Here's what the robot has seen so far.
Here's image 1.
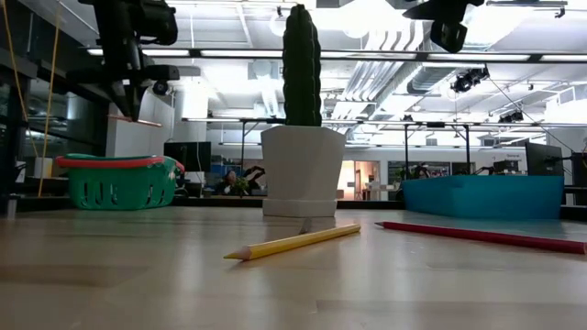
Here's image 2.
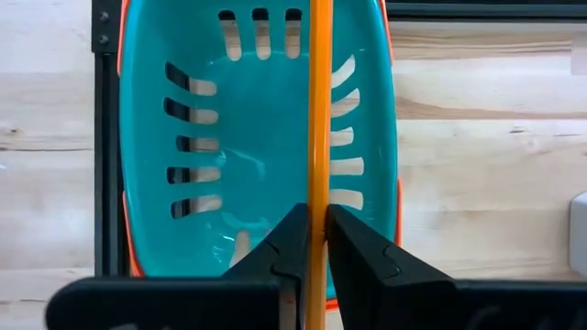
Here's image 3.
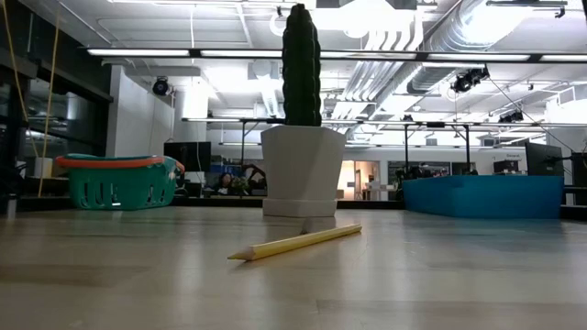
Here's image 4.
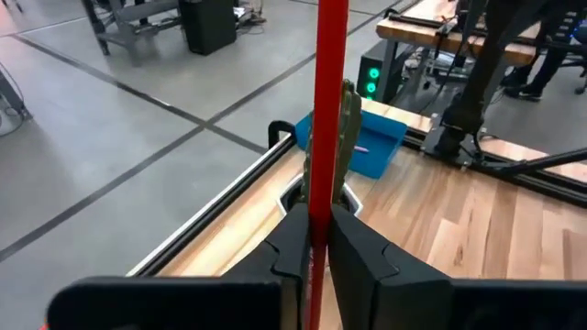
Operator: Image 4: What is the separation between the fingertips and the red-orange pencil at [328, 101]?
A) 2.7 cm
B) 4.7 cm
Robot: B
